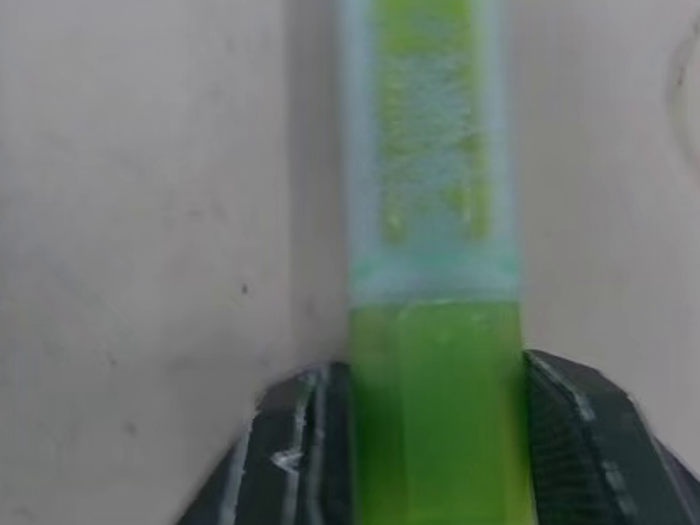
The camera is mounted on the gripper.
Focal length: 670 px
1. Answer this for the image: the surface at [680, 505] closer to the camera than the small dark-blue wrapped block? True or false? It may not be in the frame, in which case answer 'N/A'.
N/A
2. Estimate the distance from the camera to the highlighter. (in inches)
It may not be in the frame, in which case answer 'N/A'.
4
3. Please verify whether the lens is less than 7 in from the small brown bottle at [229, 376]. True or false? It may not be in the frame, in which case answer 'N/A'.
N/A
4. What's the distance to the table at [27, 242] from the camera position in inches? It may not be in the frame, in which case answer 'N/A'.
4
